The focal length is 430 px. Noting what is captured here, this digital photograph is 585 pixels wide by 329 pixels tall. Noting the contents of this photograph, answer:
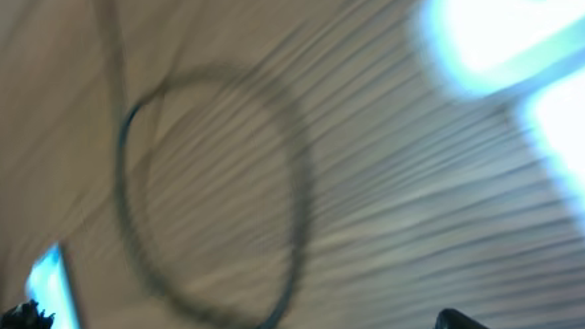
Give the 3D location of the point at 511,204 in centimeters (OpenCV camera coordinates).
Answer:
(9.7, 1.8, 20.3)

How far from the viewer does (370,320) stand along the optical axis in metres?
0.23

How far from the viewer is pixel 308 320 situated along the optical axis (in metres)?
0.26

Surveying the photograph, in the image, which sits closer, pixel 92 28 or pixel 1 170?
pixel 92 28

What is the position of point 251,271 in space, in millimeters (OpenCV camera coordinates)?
(-27, 70, 280)

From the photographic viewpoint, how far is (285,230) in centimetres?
26.7

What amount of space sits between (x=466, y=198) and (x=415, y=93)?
58 millimetres

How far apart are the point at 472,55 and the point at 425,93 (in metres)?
0.06

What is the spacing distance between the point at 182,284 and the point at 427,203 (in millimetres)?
189

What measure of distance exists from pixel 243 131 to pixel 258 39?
0.06 metres

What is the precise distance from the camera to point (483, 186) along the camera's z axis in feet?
0.69

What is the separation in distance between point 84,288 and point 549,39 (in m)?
0.40

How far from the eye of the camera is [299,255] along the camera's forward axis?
0.855ft

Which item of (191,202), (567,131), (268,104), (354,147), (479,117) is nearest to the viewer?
(567,131)

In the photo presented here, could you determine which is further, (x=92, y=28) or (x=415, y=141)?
(x=92, y=28)

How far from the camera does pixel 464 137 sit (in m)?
0.21

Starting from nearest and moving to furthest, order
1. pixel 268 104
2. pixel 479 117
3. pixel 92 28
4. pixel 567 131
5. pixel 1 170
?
pixel 567 131
pixel 479 117
pixel 268 104
pixel 92 28
pixel 1 170

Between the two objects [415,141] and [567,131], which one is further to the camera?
[415,141]

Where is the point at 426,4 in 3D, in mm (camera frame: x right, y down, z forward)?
(67, -81, 227)

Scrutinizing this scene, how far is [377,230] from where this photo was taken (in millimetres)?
236

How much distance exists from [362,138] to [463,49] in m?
0.09

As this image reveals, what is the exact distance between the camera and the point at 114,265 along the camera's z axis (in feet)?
1.19

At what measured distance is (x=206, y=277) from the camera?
30.1cm
